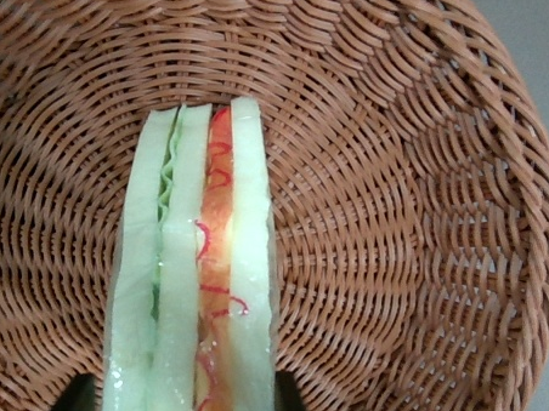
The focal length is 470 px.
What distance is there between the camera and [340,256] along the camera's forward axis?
222 mm

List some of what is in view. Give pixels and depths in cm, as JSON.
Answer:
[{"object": "sandwich", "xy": [203, 275], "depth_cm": 14.5}, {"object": "basket weave", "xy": [403, 215], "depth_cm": 22.5}]

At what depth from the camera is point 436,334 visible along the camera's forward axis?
0.222m

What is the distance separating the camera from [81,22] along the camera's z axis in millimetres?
189

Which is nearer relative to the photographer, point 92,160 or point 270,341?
point 270,341

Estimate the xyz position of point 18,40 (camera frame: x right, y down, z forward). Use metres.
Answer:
(-0.103, -0.067, 0.184)

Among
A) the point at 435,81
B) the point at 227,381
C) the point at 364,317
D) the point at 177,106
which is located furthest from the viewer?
the point at 364,317

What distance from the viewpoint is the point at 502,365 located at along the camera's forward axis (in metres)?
0.197

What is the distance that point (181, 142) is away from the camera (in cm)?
17.8

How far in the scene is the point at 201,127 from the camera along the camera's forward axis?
0.597ft

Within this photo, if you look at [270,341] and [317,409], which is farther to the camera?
[317,409]

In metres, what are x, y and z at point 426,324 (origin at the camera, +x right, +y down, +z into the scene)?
(0.072, 0.057, 0.227)

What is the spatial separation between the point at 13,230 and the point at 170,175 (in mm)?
97

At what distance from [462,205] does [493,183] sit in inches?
0.79

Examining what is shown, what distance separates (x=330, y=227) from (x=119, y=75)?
11.6 centimetres

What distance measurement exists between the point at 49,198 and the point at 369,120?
0.150m

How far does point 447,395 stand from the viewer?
0.212 meters

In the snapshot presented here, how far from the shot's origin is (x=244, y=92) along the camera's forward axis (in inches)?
8.15
